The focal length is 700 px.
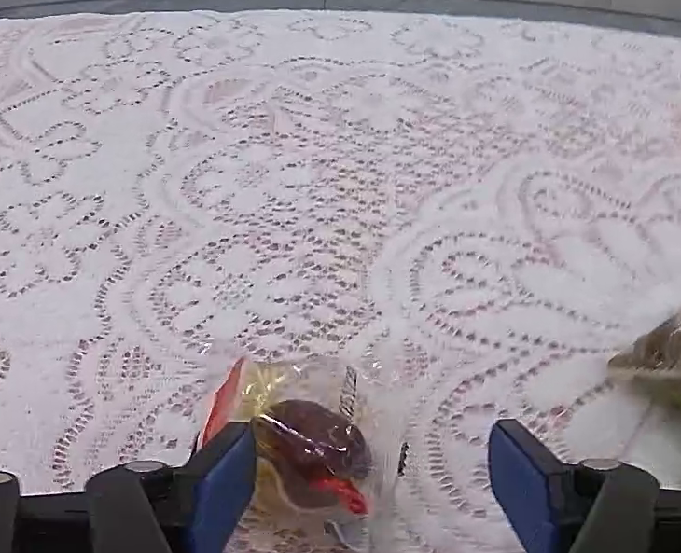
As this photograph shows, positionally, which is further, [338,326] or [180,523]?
[338,326]

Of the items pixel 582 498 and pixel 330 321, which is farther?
pixel 330 321

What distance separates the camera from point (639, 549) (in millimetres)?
75

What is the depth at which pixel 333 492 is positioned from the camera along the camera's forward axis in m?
0.174

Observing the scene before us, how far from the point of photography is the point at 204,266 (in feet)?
0.894

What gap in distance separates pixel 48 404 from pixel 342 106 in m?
0.220

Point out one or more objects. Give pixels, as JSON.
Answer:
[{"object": "clear-wrapped brown snack", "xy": [309, 446]}, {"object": "white lace cloth", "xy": [183, 208]}]

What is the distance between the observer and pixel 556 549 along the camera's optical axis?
3.94 inches

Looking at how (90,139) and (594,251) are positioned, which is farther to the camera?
(90,139)

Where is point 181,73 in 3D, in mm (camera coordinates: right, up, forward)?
(-95, 120, 394)

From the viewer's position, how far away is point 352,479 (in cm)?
17.6

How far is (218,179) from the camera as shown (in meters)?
0.315

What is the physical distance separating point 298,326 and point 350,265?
0.038 m

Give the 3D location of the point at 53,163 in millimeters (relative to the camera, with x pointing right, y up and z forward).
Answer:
(-144, 56, 327)

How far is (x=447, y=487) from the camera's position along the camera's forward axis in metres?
0.203

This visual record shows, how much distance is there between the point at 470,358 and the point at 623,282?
0.080 meters

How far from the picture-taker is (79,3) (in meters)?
1.578

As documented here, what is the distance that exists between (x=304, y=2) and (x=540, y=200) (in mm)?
1407
